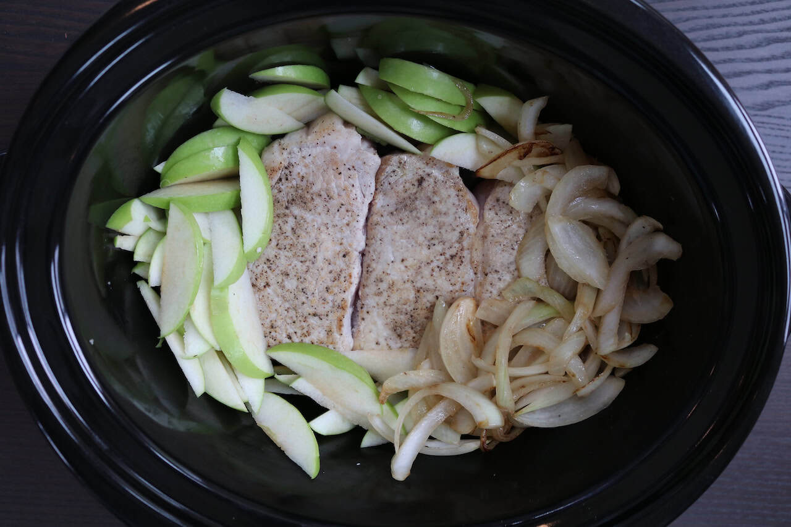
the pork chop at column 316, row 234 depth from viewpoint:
430mm
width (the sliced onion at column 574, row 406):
13mm
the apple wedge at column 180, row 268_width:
20mm
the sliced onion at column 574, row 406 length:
58mm
